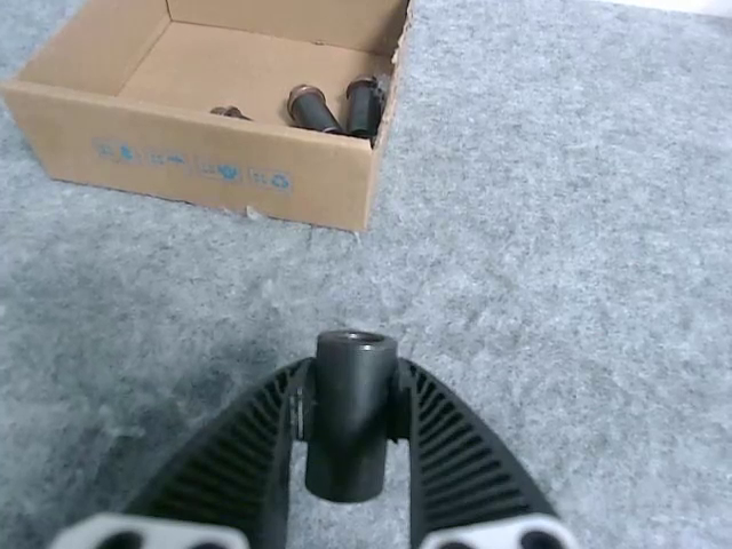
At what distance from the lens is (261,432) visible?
9.8cm

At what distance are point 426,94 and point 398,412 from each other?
0.227 meters

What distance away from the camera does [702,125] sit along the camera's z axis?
0.979 ft

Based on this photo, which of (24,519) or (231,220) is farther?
(231,220)

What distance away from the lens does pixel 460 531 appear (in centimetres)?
7.5

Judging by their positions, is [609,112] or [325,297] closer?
[325,297]

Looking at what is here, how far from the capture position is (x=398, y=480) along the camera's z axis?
0.173 metres

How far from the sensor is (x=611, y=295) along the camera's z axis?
0.223 m

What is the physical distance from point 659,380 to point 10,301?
253 millimetres

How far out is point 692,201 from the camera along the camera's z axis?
0.856 ft

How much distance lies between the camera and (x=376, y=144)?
7.84 inches

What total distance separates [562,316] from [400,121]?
137 mm

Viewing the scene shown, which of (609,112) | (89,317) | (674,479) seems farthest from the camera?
(609,112)

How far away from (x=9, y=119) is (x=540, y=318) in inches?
10.91

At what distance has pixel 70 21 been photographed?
23.1 centimetres

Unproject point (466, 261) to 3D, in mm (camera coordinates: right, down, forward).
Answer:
(38, -6, 229)

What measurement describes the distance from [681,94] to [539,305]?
0.196 m

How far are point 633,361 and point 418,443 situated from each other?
0.463ft

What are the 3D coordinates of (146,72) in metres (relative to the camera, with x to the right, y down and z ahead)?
(-0.130, -0.113, 0.289)

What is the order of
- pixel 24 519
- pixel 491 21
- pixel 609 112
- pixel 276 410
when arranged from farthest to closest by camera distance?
pixel 491 21 → pixel 609 112 → pixel 24 519 → pixel 276 410

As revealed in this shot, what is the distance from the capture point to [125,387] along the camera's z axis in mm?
184

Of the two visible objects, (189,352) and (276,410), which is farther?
(189,352)

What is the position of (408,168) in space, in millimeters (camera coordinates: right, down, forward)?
(15, -54, 261)
